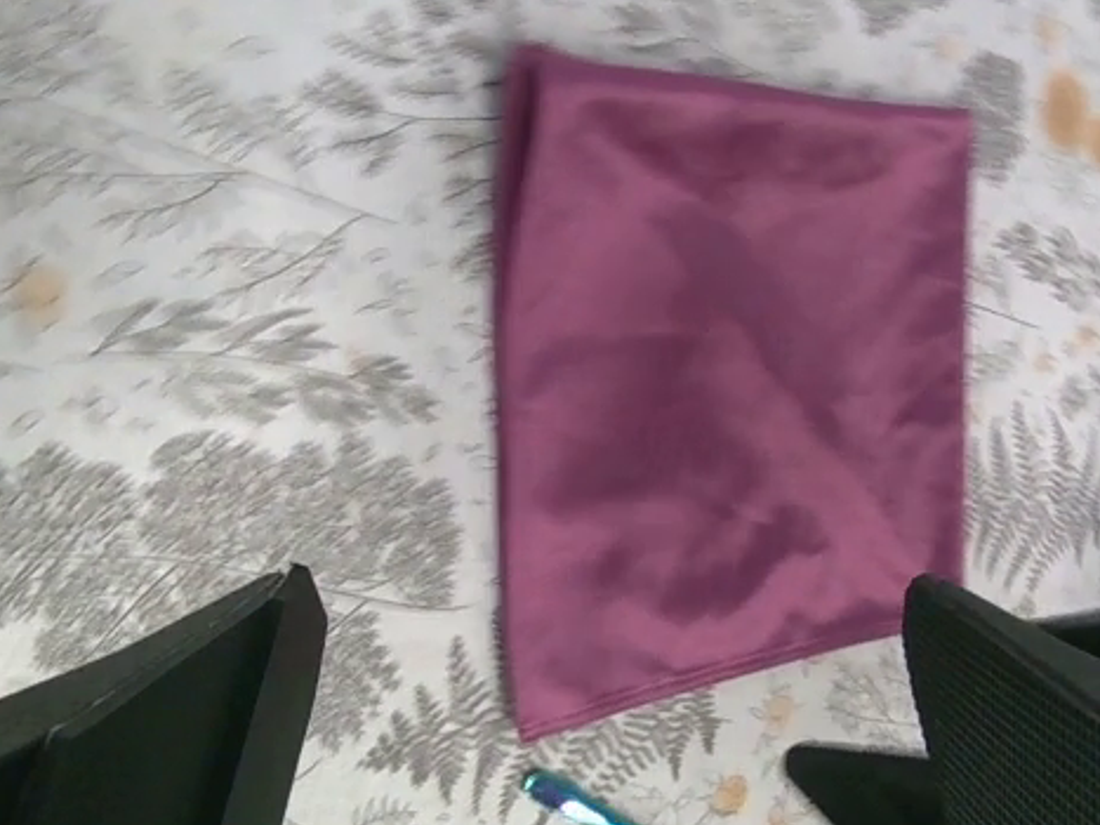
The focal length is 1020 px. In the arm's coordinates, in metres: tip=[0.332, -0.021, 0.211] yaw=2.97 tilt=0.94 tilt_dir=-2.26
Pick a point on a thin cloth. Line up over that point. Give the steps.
Thin cloth: pixel (729, 215)
Going straight down, the gripper lands at: (251, 462)
Gap right in the picture ≈ 0.180 m
Gap up in the picture ≈ 0.088 m
Picture right, in the arm's axes = (cos(yaw), sin(yaw)) = (cos(2.97), sin(2.97)) = (-0.985, 0.171)
Picture up, in the arm's axes = (-sin(yaw), cos(yaw)) = (-0.171, -0.985)
Move = gap right * picture right + gap up * picture up = 0.180 * (-0.985, 0.171) + 0.088 * (-0.171, -0.985) = (-0.192, -0.056) m
Goal = tip + move = (0.332, -0.021) + (-0.192, -0.056) = (0.140, -0.077) m
Distance to move = sqrt((-0.192)^2 + (-0.056)^2) = 0.200 m
Lined up before the move (within 0.02 m)? 0.200 >= 0.02, so no
